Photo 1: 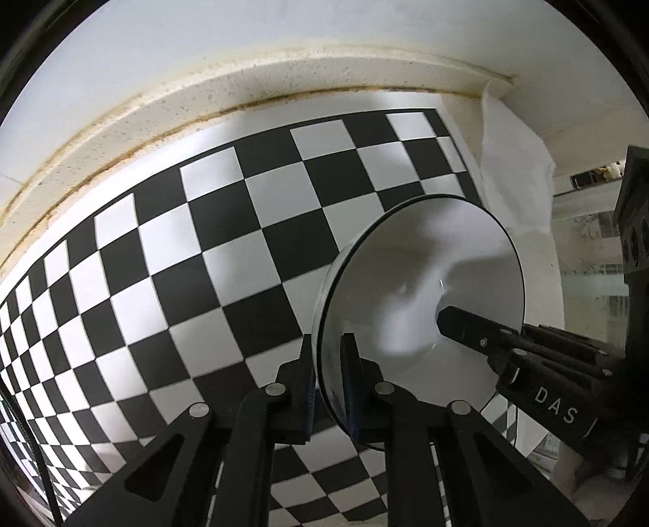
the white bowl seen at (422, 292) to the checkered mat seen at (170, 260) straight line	17.3 centimetres.
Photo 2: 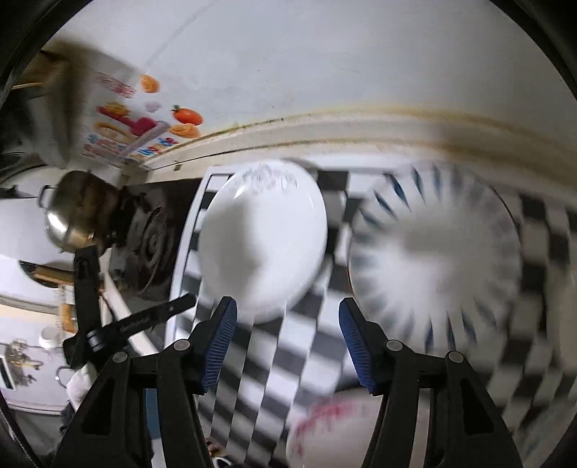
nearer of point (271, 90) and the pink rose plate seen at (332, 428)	The pink rose plate seen at (332, 428).
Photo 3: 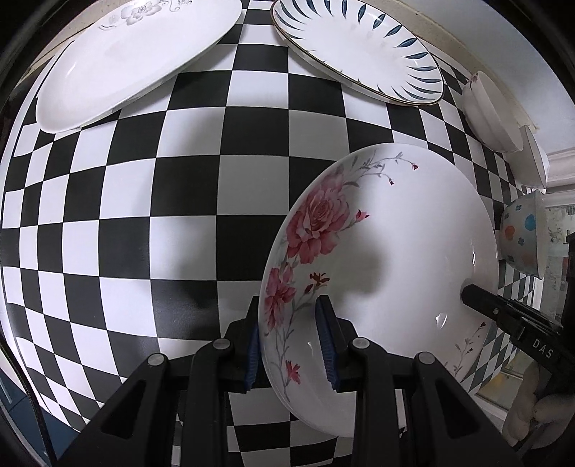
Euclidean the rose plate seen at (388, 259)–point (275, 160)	10.8 centimetres.
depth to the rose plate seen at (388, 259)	14.8 centimetres.
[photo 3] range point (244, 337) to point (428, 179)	15.6 centimetres.
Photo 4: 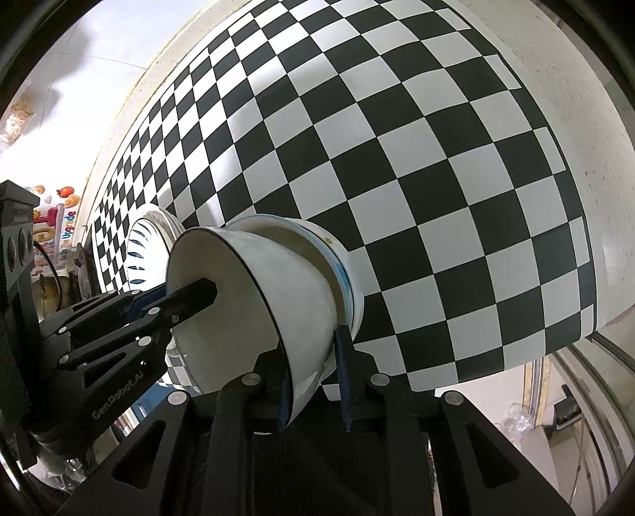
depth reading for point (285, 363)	8.4 centimetres.
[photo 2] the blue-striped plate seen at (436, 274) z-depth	17.4 centimetres.
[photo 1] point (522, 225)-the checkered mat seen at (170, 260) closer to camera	The checkered mat seen at (170, 260).
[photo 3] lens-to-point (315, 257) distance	12.5 centimetres.
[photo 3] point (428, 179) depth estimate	13.2 centimetres.
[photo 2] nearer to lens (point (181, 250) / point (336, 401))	Point (336, 401).
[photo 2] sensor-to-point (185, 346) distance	7.0 centimetres.
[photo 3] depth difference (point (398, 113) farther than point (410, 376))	10.4 centimetres.
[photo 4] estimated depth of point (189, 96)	23.0 centimetres.
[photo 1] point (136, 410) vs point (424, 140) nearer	Point (136, 410).
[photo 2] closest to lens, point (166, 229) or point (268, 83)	Point (268, 83).
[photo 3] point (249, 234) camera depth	14.0 centimetres.
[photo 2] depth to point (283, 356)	23.6 centimetres.
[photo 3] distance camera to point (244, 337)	8.1 centimetres.
